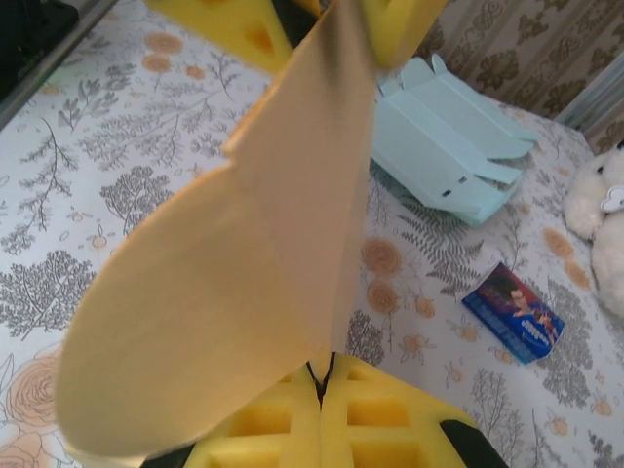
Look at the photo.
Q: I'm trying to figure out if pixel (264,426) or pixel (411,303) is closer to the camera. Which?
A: pixel (264,426)
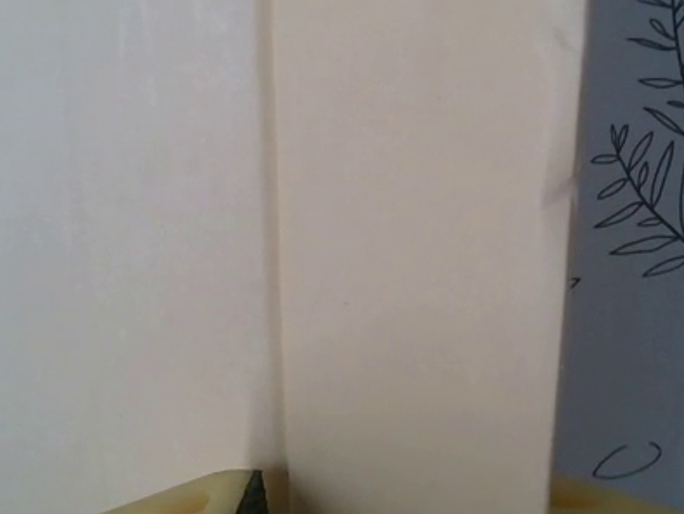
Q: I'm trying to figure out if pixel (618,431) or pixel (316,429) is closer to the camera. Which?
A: pixel (316,429)
